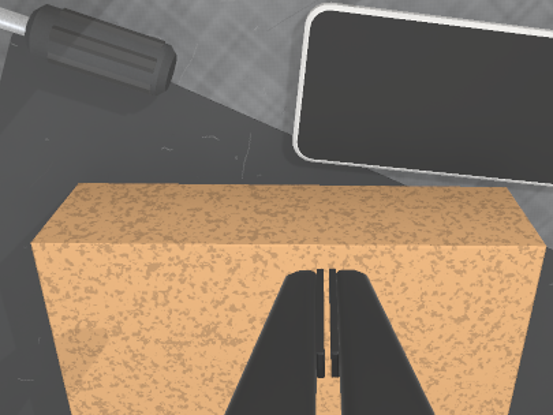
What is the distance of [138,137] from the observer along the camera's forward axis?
259 mm

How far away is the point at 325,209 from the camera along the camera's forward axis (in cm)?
24.5

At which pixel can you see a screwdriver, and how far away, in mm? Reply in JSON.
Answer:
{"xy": [63, 37], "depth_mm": 216}

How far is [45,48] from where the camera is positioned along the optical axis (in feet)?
0.720

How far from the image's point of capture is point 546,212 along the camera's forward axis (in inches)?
10.52

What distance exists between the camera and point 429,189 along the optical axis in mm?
260

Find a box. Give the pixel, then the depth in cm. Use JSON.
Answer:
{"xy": [212, 281], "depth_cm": 23.1}

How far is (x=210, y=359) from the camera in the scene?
25.1 cm

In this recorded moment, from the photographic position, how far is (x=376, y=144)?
24.5cm

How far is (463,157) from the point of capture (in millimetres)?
246

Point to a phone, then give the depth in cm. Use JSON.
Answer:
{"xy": [460, 96], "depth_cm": 23.3}
